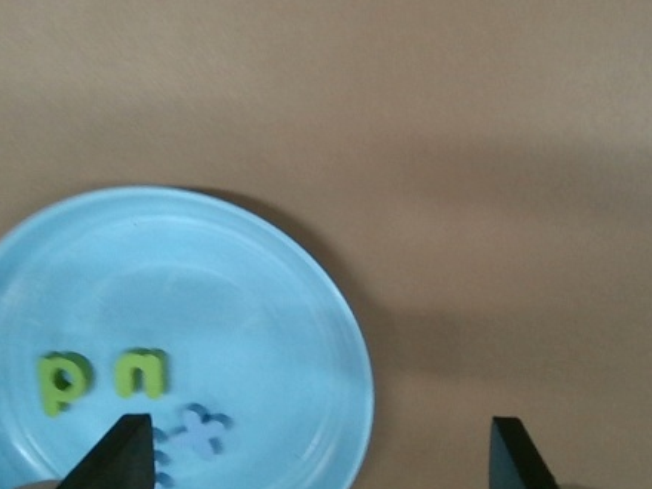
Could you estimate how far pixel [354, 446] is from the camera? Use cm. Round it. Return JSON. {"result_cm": 28}
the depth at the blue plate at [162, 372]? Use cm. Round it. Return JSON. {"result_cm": 29}
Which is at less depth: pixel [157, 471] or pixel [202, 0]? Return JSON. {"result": "pixel [202, 0]"}
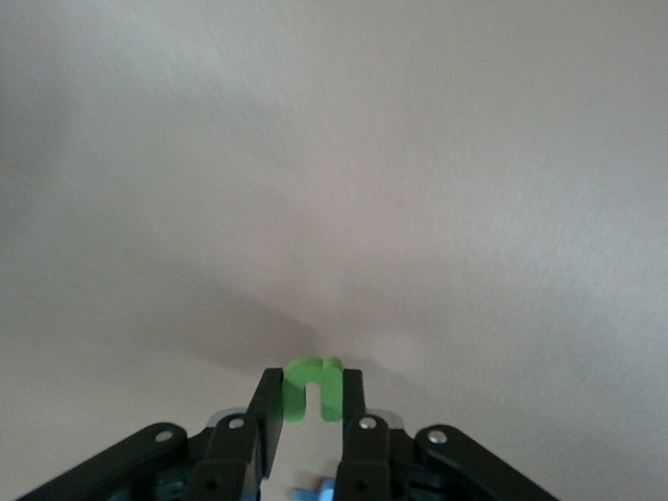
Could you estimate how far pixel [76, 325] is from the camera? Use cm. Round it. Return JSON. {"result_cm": 18}
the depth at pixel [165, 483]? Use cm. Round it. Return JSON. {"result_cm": 11}
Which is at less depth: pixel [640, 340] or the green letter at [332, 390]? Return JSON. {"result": "green letter at [332, 390]"}
